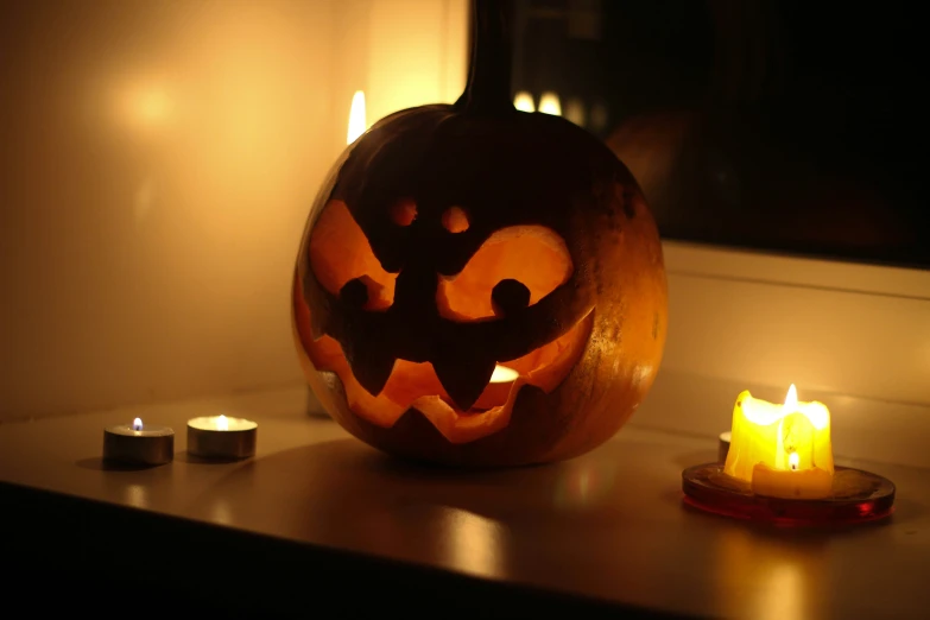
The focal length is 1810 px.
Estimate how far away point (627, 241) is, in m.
1.04
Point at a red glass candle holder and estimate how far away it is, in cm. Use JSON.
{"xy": [782, 511], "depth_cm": 96.5}
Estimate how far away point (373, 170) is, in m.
1.04
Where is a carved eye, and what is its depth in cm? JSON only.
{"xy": [506, 274], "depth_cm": 105.2}
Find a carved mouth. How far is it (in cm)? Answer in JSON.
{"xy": [432, 392], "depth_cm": 102.4}
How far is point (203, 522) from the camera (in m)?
0.91
